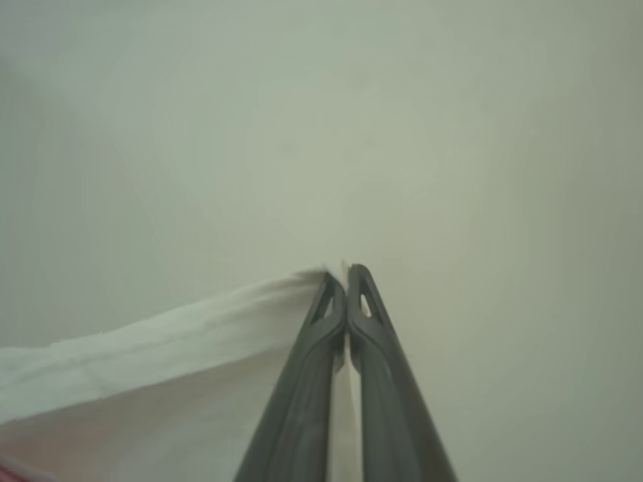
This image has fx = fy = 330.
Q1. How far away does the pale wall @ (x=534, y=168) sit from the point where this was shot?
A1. Looks like 17.2 in.

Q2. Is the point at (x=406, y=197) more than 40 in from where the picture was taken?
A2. no

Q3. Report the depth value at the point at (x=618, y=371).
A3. Maybe 14.7 in.

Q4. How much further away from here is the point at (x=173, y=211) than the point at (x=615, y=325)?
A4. By about 5.2 in.

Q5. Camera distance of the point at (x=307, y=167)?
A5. Depth: 19.6 in.

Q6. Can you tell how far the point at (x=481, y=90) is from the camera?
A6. Approximately 18.5 in.

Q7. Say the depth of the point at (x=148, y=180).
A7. 20.8 in, roughly.

